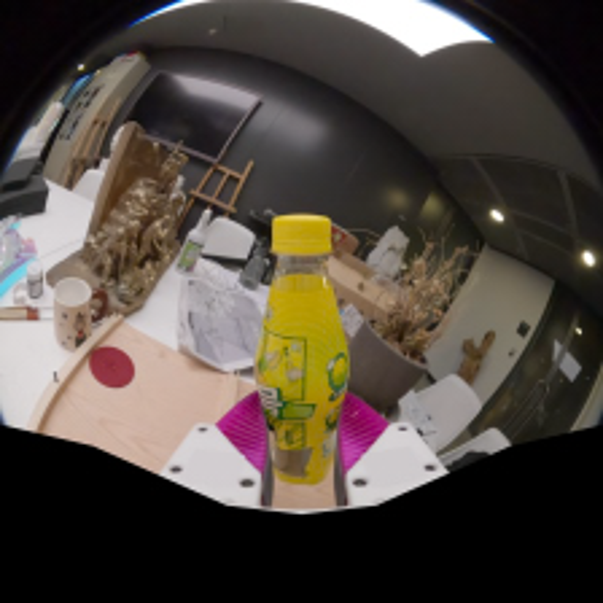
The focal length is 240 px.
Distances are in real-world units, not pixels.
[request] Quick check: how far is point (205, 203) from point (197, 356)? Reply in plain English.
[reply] The 3D distance between point (205, 203) and point (197, 356) comes to 7.1 ft.
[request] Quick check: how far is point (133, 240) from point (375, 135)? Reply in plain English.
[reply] The 3D distance between point (133, 240) and point (375, 135) comes to 9.0 ft.
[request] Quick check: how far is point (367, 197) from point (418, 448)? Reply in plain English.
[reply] The 3D distance between point (367, 197) and point (418, 448) comes to 8.9 ft.
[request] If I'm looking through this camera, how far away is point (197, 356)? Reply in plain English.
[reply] The photo places point (197, 356) at a depth of 1.4 ft.
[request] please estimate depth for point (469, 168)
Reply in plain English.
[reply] The distance between the lens and point (469, 168) is 5.9 ft.
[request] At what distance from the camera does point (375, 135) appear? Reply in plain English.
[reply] The camera is separated from point (375, 135) by 7.0 ft.
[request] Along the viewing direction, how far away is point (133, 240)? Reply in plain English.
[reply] The estimated depth of point (133, 240) from the camera is 1.4 ft.
